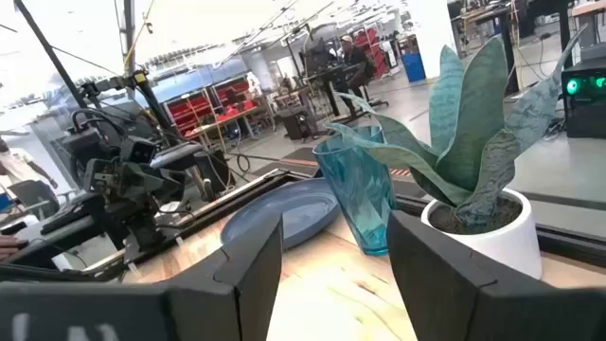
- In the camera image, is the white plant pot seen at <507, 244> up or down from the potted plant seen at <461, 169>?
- Down.
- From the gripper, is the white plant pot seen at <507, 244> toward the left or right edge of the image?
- Right.
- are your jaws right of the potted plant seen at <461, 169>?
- Nope.
